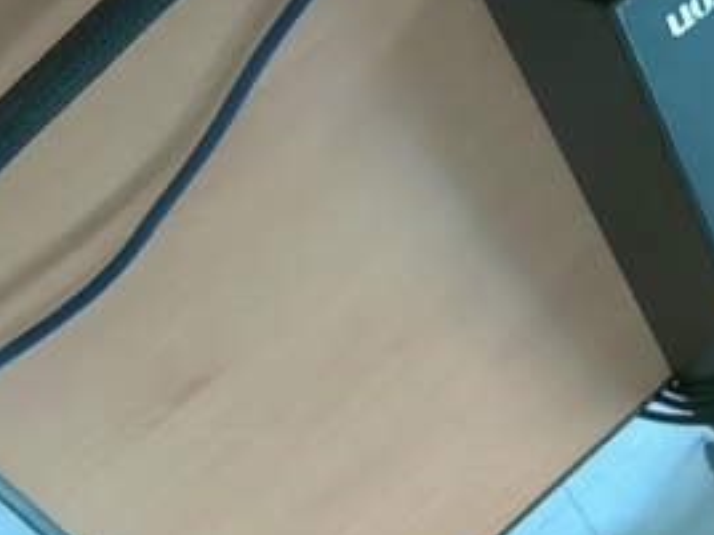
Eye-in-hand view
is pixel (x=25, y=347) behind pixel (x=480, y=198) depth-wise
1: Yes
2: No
2
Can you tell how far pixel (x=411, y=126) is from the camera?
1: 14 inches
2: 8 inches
1
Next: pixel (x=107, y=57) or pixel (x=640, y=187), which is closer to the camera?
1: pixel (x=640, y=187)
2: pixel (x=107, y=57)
2
